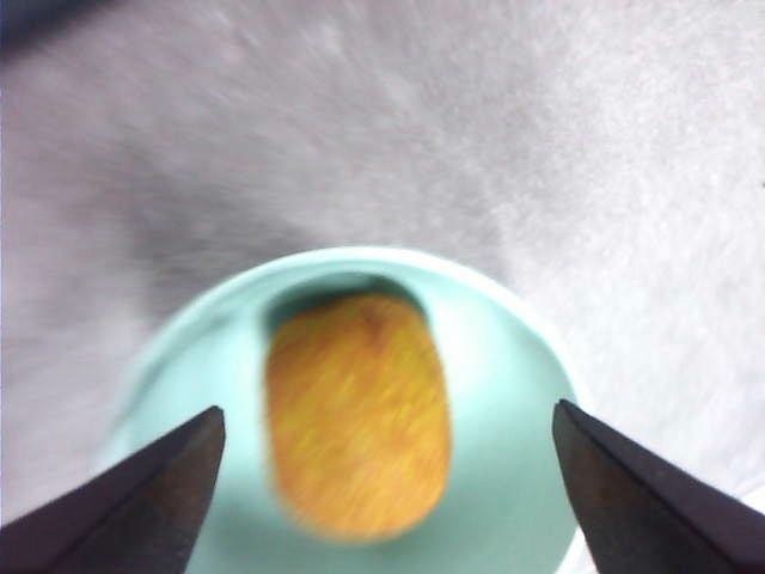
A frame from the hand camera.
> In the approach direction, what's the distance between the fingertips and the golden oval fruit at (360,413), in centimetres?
1.7 cm
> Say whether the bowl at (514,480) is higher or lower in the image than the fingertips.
lower
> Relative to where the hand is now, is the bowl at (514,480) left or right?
right
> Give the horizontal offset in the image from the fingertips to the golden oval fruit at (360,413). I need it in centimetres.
left: 0.9 cm
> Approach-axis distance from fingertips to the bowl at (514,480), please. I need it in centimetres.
5.4 cm
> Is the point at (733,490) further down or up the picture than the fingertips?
down
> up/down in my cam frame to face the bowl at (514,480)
down
